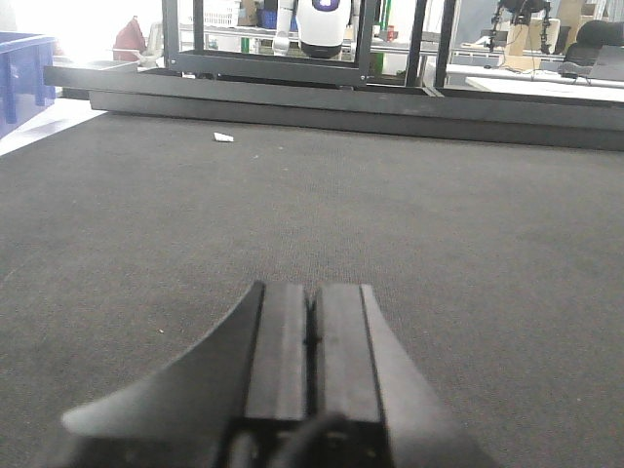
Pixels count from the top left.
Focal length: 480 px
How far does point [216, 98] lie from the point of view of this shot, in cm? Close to 95.1 centimeters.
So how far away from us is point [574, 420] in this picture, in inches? Estimated at 11.4 inches.
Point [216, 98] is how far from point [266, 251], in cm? They're about 56.8 centimeters apart.
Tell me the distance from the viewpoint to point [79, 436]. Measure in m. Depth: 0.063 meters.
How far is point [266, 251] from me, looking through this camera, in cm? 46.4 centimeters from the camera.
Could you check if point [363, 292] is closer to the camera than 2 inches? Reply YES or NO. NO
